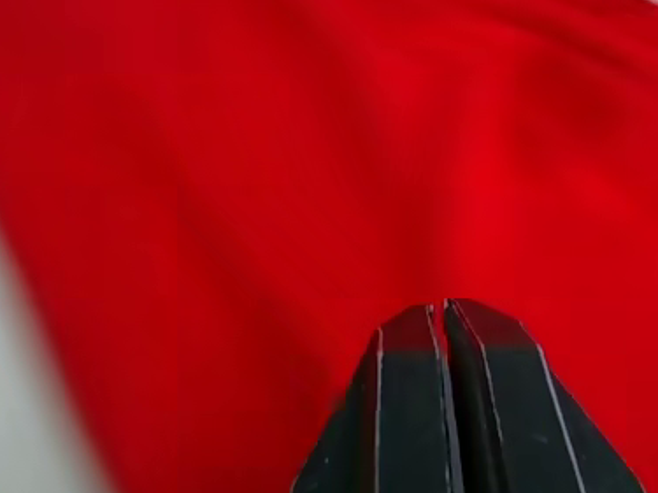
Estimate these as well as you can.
Question: How much distance separates the camera from the point at 399,362?
Answer: ~2.9 inches.

Question: From the camera's viewpoint, is the point at 637,46 closer in than the point at 476,321? True or false?
Answer: False.

Question: Given 5 inches, is the point at 465,453 nearer the camera than that? True or false?
Answer: True.

Question: Which object lies further away from the lens, the point at 446,150 or the point at 195,250?
Answer: The point at 446,150.

Question: How far is the point at 492,409 from where the picture was taken?
Answer: ~2.6 inches.

